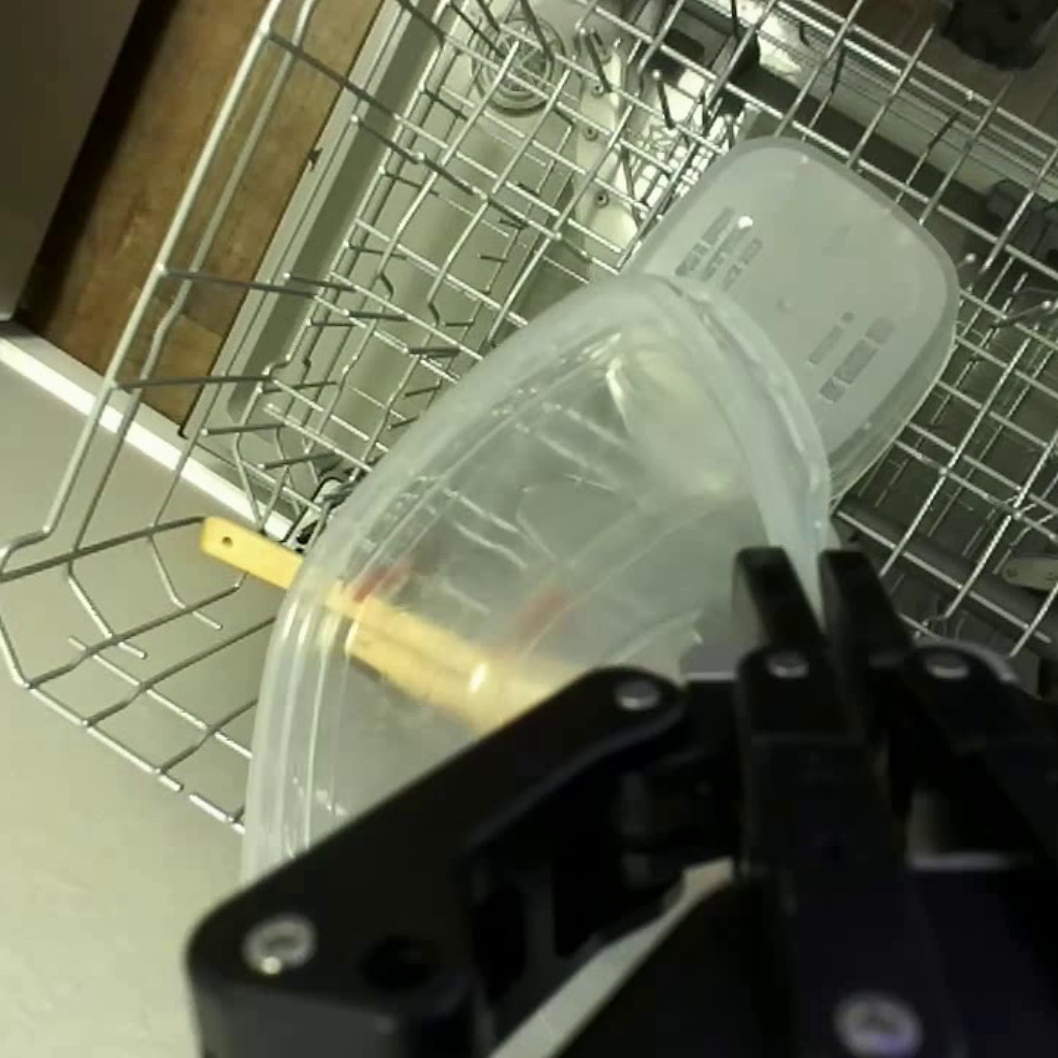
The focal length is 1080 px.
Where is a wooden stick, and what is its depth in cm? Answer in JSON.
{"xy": [252, 551], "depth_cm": 66.9}
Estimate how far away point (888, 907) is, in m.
0.081
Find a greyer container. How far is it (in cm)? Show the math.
Position in the image: (830, 266)
Edge pixels: (698, 183), (920, 405)
Size in pixels = √((920 − 698)² + (405 − 183)²) = 314 px
Actual size ≈ 14.7 cm
Distance = focal length × actual size ÷ size in pixels = 1080 × 14.7 ÷ 314 = 50.6 cm
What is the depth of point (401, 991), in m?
0.086
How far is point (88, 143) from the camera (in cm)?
115.6
